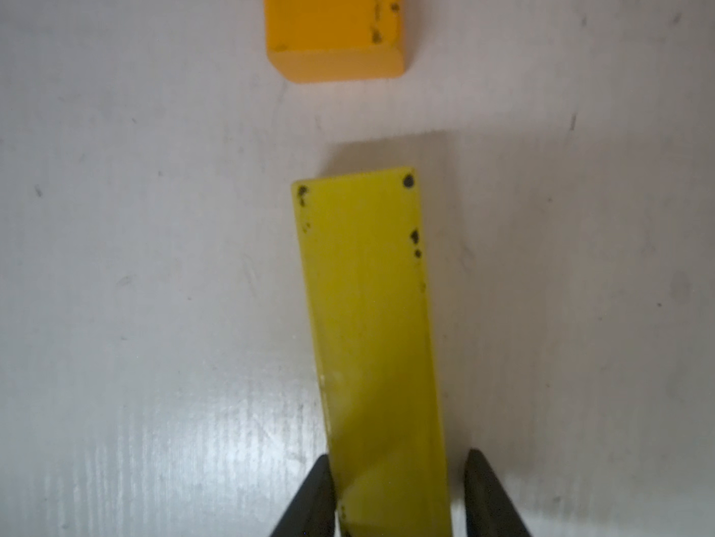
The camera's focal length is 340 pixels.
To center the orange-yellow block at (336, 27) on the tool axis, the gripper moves 11mm to the left and 100mm up.
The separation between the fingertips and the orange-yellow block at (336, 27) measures 102mm.
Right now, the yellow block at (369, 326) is 47mm from the gripper tips.
